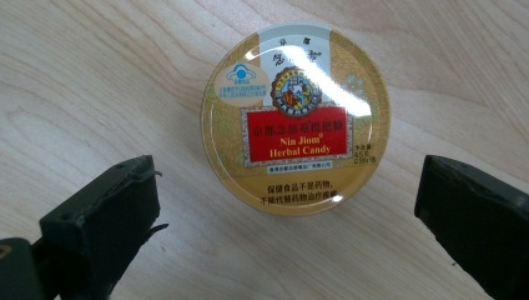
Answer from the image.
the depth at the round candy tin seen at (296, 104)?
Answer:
About 9.5 cm from the camera.
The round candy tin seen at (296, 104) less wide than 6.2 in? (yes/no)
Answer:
Yes.
